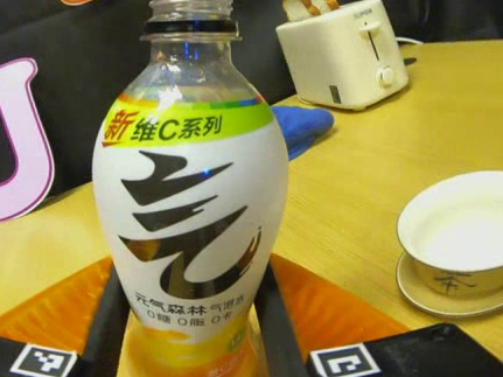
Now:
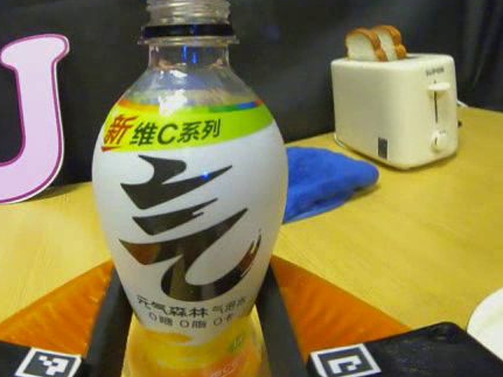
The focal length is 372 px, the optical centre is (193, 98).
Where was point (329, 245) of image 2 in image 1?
[298, 188]
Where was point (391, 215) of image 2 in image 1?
[353, 152]
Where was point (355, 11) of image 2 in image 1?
out of view
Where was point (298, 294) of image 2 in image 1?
on the gripper
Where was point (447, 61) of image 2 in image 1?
[374, 2]
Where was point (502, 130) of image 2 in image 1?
[459, 57]
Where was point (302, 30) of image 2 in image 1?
[244, 8]
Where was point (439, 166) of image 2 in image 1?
[393, 100]
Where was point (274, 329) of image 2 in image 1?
on the gripper
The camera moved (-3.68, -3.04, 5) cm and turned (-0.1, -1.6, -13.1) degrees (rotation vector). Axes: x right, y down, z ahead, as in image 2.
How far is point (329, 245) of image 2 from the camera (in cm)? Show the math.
Same point in image 1: (298, 188)
Lens distortion: too large to triangulate
Estimated depth ≈ 31.2 cm
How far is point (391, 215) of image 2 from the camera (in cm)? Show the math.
Same point in image 1: (353, 152)
Lens distortion: too large to triangulate
Estimated depth ≈ 33.7 cm
